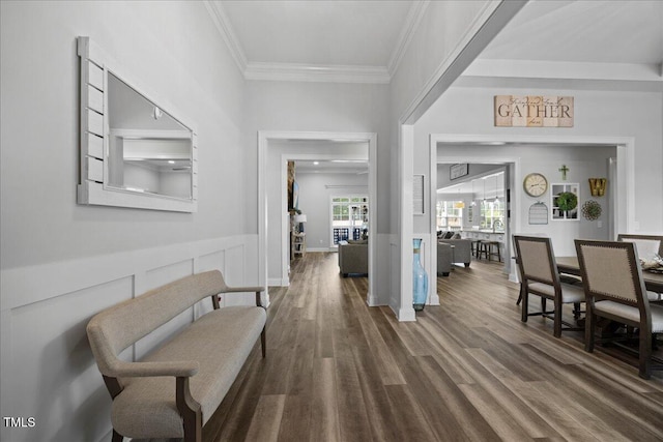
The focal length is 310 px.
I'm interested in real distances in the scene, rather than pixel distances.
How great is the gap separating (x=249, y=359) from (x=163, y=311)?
3.50 ft

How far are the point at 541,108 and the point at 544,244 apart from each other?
8.02 ft

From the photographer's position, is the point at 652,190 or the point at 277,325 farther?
the point at 652,190

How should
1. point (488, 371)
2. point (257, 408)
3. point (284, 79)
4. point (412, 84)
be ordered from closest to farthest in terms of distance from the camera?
point (257, 408) → point (488, 371) → point (412, 84) → point (284, 79)

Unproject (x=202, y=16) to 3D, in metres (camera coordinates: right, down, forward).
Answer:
(-1.08, -1.71, 2.58)

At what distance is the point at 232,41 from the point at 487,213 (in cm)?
1027

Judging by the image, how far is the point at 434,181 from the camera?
4379 mm

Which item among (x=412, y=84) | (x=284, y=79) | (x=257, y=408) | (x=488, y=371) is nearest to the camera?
(x=257, y=408)

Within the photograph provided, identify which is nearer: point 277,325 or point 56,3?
point 56,3

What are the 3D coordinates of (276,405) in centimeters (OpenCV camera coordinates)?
(-34, 113, 189)

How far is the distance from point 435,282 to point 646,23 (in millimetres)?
3403

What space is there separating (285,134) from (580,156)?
19.4ft

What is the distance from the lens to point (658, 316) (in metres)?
2.27

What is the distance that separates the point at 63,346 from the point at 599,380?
3.15 meters

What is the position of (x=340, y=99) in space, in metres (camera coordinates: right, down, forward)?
(0.11, -1.57, 4.00)

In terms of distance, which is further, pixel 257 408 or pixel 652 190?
pixel 652 190

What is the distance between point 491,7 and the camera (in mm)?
1576

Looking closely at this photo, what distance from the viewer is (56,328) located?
3.82 feet

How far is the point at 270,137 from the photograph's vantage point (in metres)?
3.97

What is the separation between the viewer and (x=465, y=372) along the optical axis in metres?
2.29

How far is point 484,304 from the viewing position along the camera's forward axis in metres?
4.15

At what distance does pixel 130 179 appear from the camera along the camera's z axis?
1579 mm

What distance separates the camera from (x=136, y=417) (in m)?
1.16
